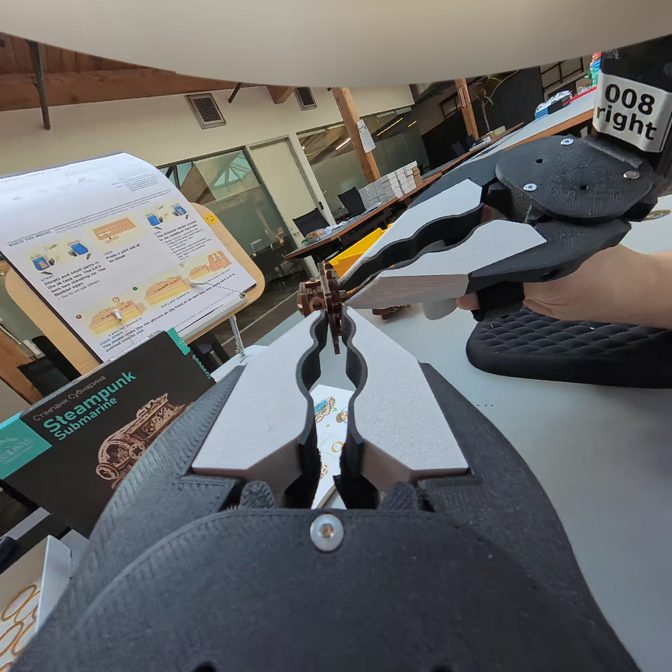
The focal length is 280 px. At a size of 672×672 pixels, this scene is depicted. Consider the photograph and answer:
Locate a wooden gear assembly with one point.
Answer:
(329, 305)

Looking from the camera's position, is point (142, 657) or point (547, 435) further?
point (547, 435)

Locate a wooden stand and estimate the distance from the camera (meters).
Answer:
(253, 274), 0.582 meters

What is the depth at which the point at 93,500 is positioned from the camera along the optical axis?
30.5 cm

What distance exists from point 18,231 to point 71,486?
0.399 meters

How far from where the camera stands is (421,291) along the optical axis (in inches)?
5.84

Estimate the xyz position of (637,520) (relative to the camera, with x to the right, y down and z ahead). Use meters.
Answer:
(0.161, 0.098, 0.151)

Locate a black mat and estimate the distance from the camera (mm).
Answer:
[567,349], 244 mm

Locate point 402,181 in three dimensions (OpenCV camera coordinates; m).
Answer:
(0.752, -1.743, 3.181)

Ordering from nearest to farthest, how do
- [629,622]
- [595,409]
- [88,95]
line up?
[629,622], [595,409], [88,95]

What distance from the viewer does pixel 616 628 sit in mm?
125

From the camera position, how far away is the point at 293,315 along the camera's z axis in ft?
2.606

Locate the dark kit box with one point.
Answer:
[102, 432]

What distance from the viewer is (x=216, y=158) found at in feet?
14.024

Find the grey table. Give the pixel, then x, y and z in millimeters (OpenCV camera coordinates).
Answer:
[545,436], at (156, 75, 209)

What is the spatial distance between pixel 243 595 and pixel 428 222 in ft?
0.563

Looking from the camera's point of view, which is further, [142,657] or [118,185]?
[118,185]

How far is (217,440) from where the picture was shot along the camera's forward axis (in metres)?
0.071

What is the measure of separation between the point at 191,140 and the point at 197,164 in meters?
0.288

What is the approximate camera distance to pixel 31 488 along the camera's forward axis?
0.897 ft

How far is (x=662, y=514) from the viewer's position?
148 millimetres

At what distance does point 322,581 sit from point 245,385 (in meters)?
0.056
